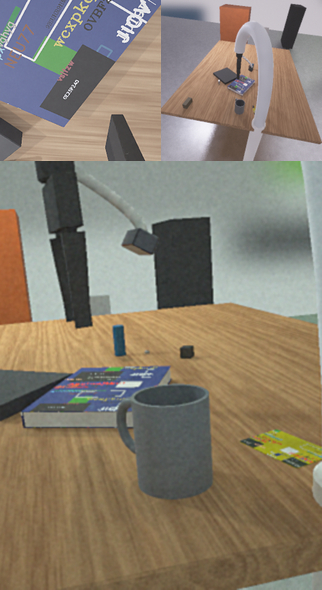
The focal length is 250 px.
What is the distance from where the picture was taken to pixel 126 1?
0.185 m

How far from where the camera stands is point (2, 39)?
0.187 meters

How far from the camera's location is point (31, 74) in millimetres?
207

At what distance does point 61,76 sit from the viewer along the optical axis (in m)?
0.212

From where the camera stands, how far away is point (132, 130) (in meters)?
0.286

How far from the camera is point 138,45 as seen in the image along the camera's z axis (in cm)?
23.0

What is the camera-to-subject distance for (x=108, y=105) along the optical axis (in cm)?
26.2
